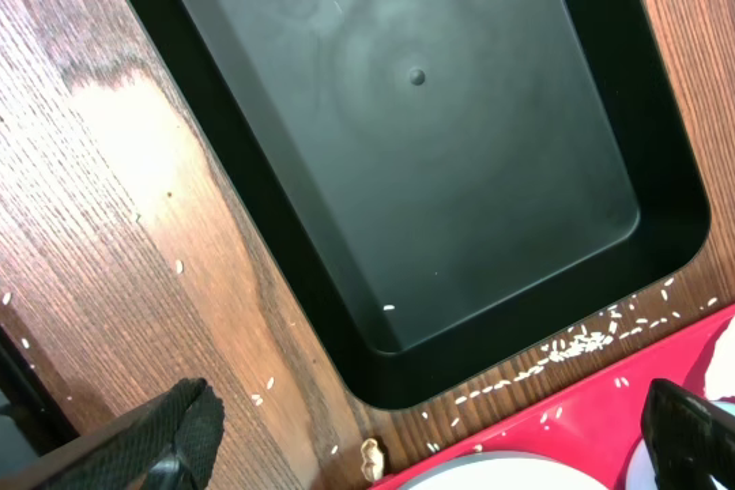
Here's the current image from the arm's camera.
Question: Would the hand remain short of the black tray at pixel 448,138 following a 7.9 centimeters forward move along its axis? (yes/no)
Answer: yes

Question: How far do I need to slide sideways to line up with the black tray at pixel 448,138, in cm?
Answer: 0.9 centimeters right

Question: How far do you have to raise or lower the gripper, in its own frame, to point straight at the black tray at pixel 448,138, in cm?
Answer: 2.3 centimeters up

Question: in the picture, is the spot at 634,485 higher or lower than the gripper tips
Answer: lower

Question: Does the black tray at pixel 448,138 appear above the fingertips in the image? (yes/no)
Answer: yes

